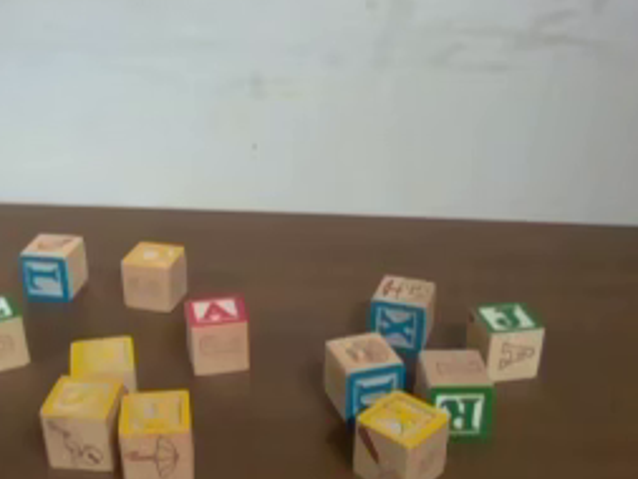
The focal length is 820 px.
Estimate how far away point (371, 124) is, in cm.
59.4
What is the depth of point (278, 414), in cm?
41.2
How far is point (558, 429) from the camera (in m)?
0.40
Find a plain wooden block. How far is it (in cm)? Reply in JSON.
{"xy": [79, 404], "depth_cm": 36.6}
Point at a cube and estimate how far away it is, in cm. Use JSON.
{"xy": [152, 424], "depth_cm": 35.4}
